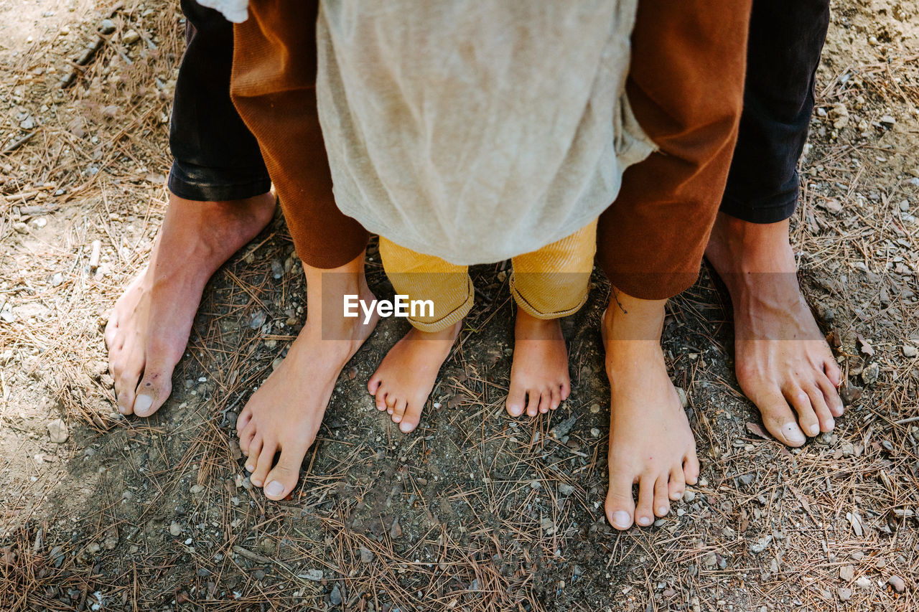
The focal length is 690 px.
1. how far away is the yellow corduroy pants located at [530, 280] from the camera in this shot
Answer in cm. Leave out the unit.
68.6
